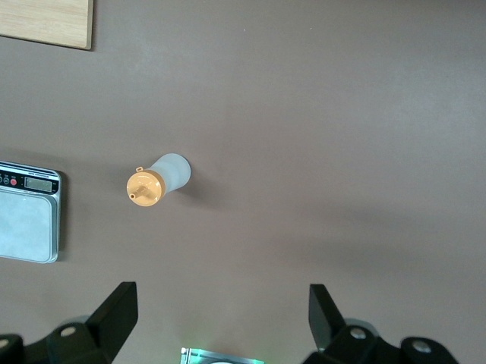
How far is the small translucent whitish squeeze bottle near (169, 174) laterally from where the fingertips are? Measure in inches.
4.3 in to the left, roughly.

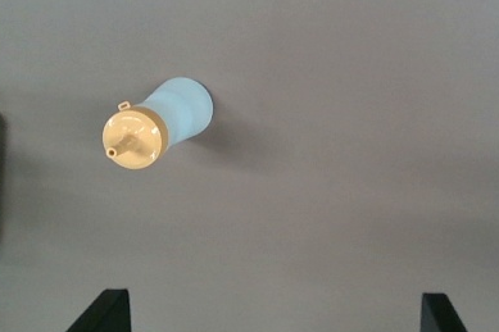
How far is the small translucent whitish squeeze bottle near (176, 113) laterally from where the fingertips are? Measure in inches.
4.7 in to the left, roughly.

